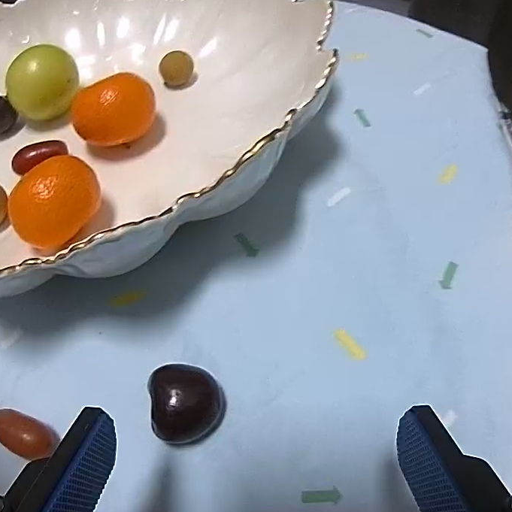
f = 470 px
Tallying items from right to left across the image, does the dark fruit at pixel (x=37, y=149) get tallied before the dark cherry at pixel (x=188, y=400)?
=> No
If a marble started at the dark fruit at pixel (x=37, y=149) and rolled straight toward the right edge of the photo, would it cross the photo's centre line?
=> Yes
